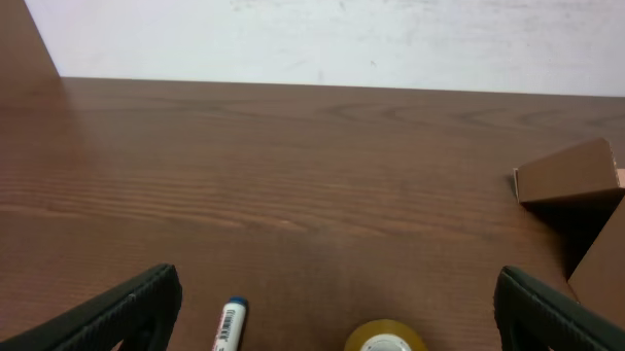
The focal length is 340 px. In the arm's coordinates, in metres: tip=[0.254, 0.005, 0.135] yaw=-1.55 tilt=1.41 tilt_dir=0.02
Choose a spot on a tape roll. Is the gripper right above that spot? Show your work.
Tape roll: at (385, 335)
Spot straight below the gripper: below the picture
Gap right in the picture ≈ 0.037 m
Gap up in the picture ≈ 0.054 m
Picture right, in the arm's axes = (cos(yaw), sin(yaw)) = (cos(-1.55), sin(-1.55)) = (0.021, -1.000)
Picture up, in the arm's axes = (-sin(yaw), cos(yaw)) = (1.000, 0.021)
Move = gap right · picture right + gap up · picture up = 0.037 · (0.021, -1.000) + 0.054 · (1.000, 0.021) = (0.055, -0.036) m
Target = tip + move = (0.254, 0.005) + (0.055, -0.036) = (0.309, -0.031) m
Distance to move = √(0.055² + (-0.036)²) = 0.066 m
Lined up (within 0.02 m)? 0.066 ≥ 0.02, so no
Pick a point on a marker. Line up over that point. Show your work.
Marker: at (234, 311)
Spot straight below the gripper: below the picture
Gap right in the picture ≈ -0.066 m
Gap up in the picture ≈ 0.071 m
Picture right, in the arm's axes = (cos(yaw), sin(yaw)) = (cos(-1.55), sin(-1.55)) = (0.021, -1.000)
Picture up, in the arm's axes = (-sin(yaw), cos(yaw)) = (1.000, 0.021)
Move = gap right · picture right + gap up · picture up = -0.066 · (0.021, -1.000) + 0.071 · (1.000, 0.021) = (0.070, 0.067) m
Target = tip + move = (0.254, 0.005) + (0.070, 0.067) = (0.324, 0.072) m
Distance to move = √(0.070² + 0.067²) = 0.097 m
Lined up already (within 0.02 m)? 0.097 ≥ 0.02, so no
